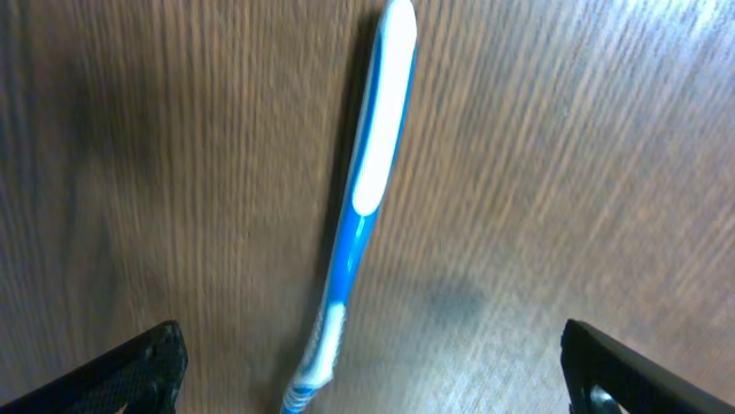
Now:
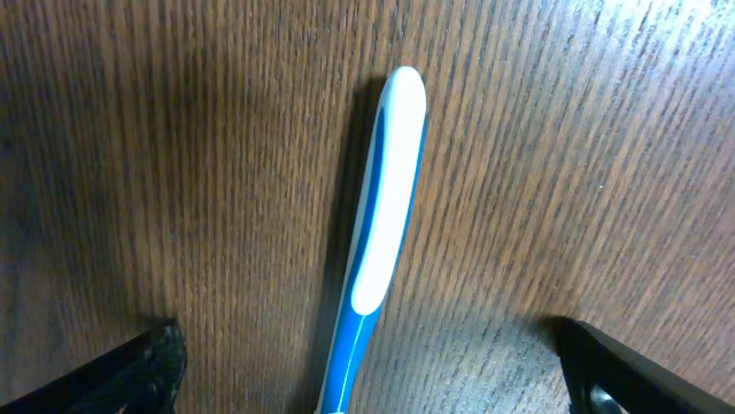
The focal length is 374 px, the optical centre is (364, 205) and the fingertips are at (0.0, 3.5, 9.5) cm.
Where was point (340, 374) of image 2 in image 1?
[341, 271]
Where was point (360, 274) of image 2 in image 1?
[360, 173]
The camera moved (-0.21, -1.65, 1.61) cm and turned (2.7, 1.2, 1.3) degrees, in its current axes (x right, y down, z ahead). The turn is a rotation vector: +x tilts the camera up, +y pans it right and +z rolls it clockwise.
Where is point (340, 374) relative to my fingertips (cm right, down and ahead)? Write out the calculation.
Match in image 1: (341, 271)
Lens distortion: small
Without the rotation = (341, 271) rotated by (-2.7, -1.2, -1.3) degrees = (335, 290)
Disparity in y = 290 - 374 = -84 px
Pixels from centre = 290 - 205 = 85 px
Depth = (focal length × move down - pixels from centre × move ahead) / disparity = (374 × (-1.65) - 85 × 1.61) / (-84) = (-617.1 - 136.85) / (-84) = -753.95 / (-84) = 9.0 cm
Right of the camera = (x - centre x) × depth / focal length = (340 - 364) × 9.0 / 374 = -0.6 cm
Down from the camera = (y - centre y) × depth / focal length = (374 - 205) × 9.0 / 374 = 4.1 cm
From the fingertips = (right, down, depth) - fingertips = (-0.6, 4.1, 9.0) - (0.0, 3.5, 9.5) = (-0.6, 0.6, -0.5) cm
Would closing now pinch that exact spot? yes
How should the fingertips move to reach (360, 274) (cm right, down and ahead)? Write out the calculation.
Match in image 1: (360, 173)
Lens distortion: small
Without the rotation = (360, 173) rotated by (-2.7, -1.2, -1.3) degrees = (352, 191)
Disparity in y = 191 - 274 = -83 px
Pixels from centre = 191 - 205 = -14 px
Depth = (focal length × move down - pixels from centre × move ahead) / disparity = (374 × (-1.65) - (-14) × 1.61) / (-83) = (-617.1 - (-22.54)) / (-83) = -594.56 / (-83) = 7.2 cm
Right of the camera = (x - centre x) × depth / focal length = (360 - 364) × 7.2 / 374 = -0.1 cm
Down from the camera = (y - centre y) × depth / focal length = (274 - 205) × 7.2 / 374 = 1.3 cm
From the fingertips = (right, down, depth) - fingertips = (-0.1, 1.3, 7.2) - (0.0, 3.5, 9.5) = (-0.1, -2.2, -2.3) cm
Would closing now pinch that exact spot? no
